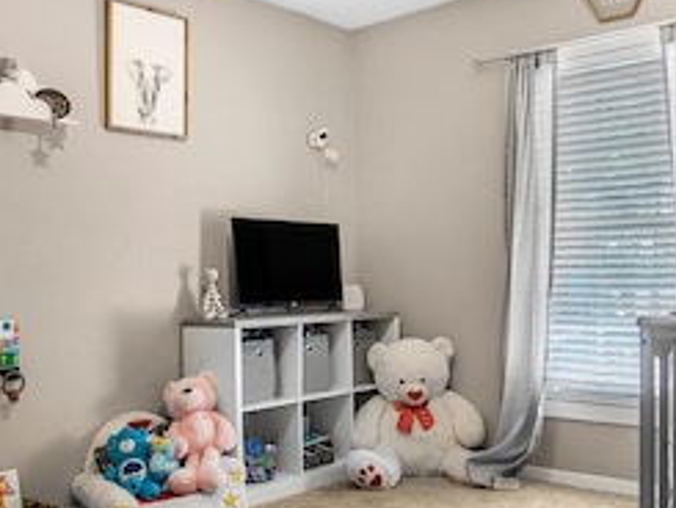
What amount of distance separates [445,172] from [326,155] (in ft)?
2.13

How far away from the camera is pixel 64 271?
3.35 metres

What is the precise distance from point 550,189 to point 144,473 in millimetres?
2083

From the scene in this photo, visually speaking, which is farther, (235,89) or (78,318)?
(235,89)

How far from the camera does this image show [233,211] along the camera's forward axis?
3.95 metres

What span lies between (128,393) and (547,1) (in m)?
2.52

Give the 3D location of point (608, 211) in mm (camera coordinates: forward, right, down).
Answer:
(3533, 1178, -184)

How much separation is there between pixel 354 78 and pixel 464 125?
0.81m

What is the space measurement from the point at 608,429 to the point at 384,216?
5.21 ft

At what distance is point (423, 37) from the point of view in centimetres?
423

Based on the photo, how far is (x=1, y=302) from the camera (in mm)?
3163

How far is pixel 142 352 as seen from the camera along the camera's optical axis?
11.7ft

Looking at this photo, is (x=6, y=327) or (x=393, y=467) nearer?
(x=6, y=327)

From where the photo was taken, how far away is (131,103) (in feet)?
11.7

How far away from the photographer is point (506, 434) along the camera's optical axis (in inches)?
147

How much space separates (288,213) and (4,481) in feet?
5.93

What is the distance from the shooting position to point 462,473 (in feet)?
12.3

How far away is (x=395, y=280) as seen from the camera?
433 centimetres

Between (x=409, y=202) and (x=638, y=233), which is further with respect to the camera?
(x=409, y=202)

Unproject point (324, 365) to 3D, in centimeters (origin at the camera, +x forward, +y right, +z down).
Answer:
(399, -6, 54)

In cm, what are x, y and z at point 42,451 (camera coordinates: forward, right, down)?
(325, -112, 76)
